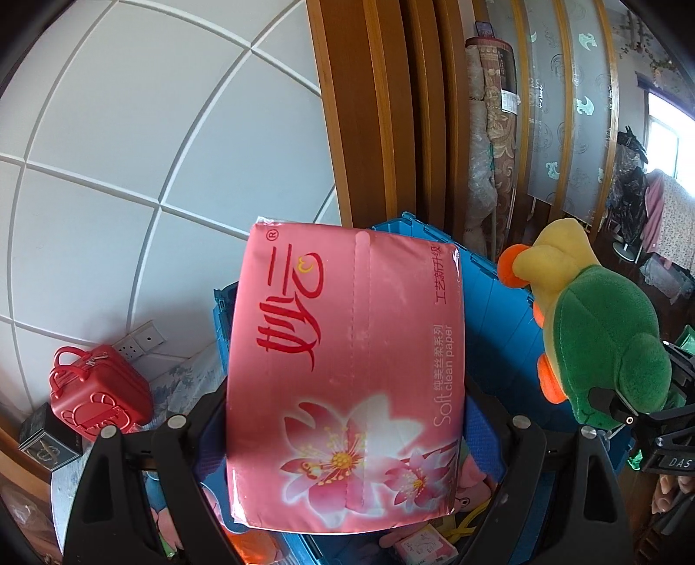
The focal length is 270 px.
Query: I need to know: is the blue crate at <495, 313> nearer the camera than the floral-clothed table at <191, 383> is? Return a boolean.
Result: true
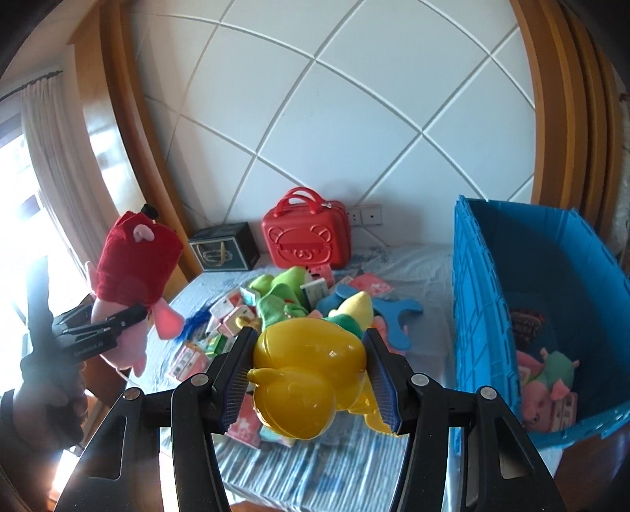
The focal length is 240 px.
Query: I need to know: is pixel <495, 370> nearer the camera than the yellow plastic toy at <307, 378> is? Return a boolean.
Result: false
